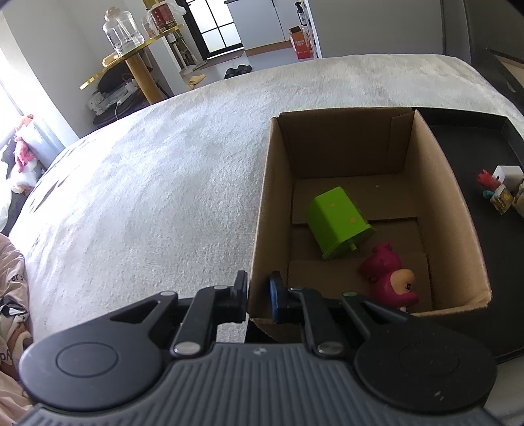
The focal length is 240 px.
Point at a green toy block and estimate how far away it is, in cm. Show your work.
Location: (337, 219)
Endpoints: (312, 233), (360, 212)
Apparent size = sqrt((360 - 312)^2 + (233 - 212)^2) = 52 px
Physical size ≈ 4.2 cm
Distance from the camera = focal length * physical size / apparent size = 240 * 4.2 / 52 = 19.4 cm
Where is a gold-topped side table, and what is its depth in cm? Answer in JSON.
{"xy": [130, 62], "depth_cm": 76.2}
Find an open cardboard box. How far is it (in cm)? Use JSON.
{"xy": [435, 183], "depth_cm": 15.5}
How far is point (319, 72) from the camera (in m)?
0.498
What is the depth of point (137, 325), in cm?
6.3
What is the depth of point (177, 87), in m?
1.521
